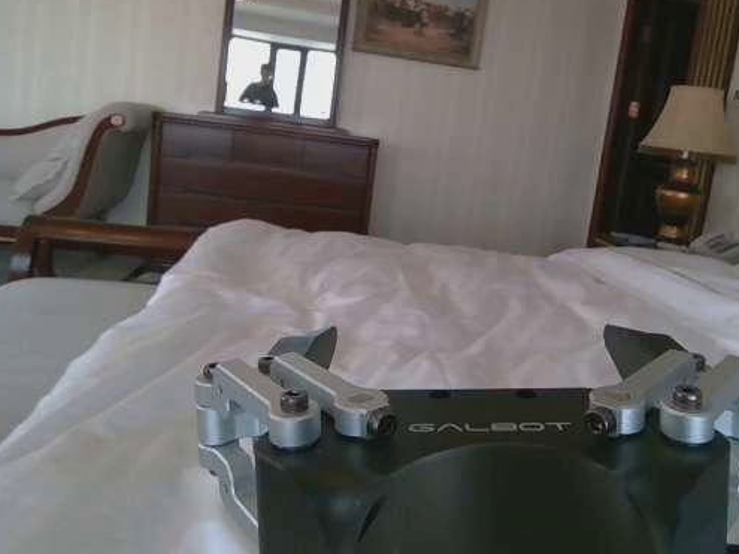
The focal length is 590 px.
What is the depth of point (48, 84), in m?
3.240
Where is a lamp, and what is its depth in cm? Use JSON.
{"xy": [691, 132], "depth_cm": 256.4}
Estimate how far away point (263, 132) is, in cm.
306.1
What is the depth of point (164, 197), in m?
3.004
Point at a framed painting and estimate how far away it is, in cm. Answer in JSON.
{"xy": [423, 9], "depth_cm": 359.8}
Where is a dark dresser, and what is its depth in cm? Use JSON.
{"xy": [223, 169], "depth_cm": 304.7}
